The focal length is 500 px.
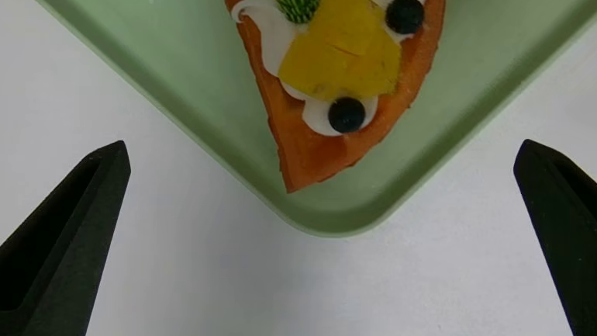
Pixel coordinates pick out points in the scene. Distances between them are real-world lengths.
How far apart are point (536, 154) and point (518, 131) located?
0.126 meters

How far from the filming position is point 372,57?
0.172m

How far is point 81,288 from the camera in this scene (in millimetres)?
88

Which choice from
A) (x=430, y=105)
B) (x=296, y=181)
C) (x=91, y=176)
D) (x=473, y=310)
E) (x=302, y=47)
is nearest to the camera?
(x=91, y=176)

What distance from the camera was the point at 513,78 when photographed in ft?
0.722

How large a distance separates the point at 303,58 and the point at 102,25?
0.108m

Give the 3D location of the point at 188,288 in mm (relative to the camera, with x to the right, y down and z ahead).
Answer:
(-58, 63, 260)

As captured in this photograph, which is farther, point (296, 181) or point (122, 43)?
point (122, 43)

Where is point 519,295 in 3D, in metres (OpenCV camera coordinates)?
(0.107, 0.062, 0.247)

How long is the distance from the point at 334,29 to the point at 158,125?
108 millimetres

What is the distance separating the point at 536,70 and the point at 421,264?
10.2 cm

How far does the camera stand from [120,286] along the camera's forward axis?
263 mm

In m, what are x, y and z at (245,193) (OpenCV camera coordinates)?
(-0.026, 0.013, 0.245)

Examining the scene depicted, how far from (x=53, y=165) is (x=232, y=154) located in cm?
9.4

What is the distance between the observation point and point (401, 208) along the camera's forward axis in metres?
0.241

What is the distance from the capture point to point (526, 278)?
0.245 meters

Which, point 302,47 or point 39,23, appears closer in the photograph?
point 302,47

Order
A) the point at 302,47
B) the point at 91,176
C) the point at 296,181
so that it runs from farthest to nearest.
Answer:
the point at 296,181 > the point at 302,47 > the point at 91,176

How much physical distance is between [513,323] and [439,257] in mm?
51

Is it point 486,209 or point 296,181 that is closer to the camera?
point 296,181

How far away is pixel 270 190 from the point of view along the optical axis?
243 mm

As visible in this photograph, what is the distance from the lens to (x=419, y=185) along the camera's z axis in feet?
0.759

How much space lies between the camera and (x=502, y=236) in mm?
240
